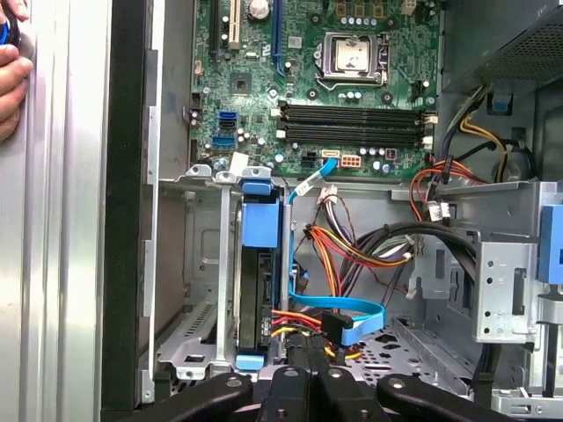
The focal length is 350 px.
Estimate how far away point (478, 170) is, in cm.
36.5
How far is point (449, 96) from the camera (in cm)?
36.3
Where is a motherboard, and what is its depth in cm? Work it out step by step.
Position in the image: (303, 83)
Edge pixels: (193, 83), (436, 90)
Size in the image = √((436 - 193)² + (90 - 83)²) = 243 px
True size ≈ 24.8 cm
Distance = focal length × true size / size in the image = 350 × 24.8 / 243 = 35.7 cm
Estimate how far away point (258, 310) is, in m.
0.22
